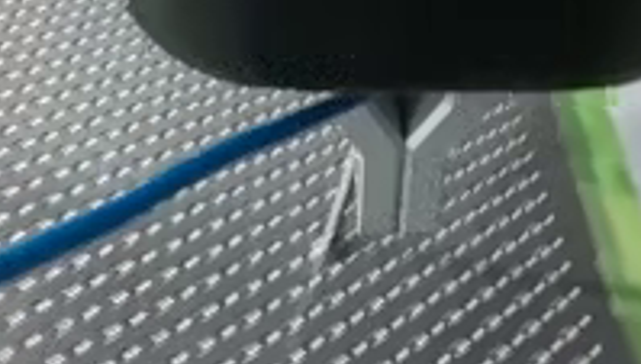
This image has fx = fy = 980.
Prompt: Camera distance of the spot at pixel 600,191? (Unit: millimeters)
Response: The camera is 595mm from the spot at pixel 600,191.

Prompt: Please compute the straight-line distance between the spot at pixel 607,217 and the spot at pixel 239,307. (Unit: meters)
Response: Roughly 0.244m.

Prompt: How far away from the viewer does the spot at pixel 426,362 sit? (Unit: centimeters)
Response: It's roughly 44.6cm from the lens.

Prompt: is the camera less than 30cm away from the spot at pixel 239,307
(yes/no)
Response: no

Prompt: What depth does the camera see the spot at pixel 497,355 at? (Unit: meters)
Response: It's 0.464m away.

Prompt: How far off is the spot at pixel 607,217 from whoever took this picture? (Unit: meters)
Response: 0.574m or so.

